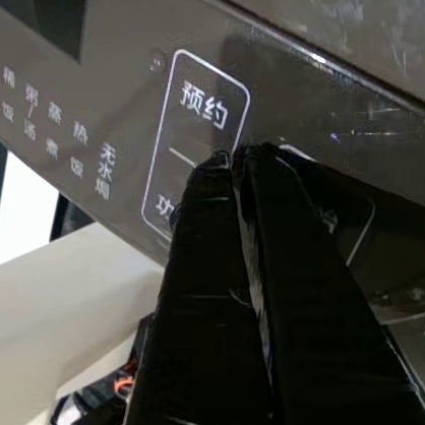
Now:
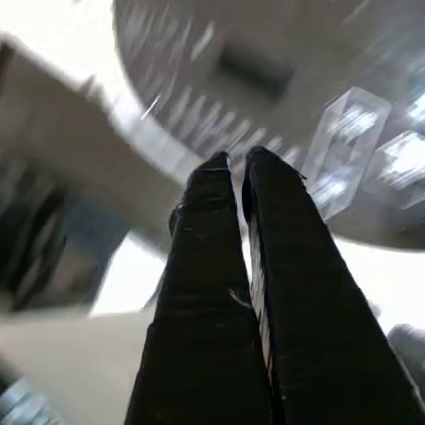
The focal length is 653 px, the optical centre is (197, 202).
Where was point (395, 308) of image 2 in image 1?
hidden
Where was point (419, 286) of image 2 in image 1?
hidden
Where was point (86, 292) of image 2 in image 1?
out of view
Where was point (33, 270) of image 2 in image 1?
out of view
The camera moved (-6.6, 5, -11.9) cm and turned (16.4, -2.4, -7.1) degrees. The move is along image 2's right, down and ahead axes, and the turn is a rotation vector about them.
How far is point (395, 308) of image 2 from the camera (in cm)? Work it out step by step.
Match in image 1: hidden, so can't triangulate
Estimated depth ~ 42.8 cm
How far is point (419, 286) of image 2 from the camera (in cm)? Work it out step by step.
Match in image 1: hidden, so can't triangulate
Estimated depth ~ 41.2 cm
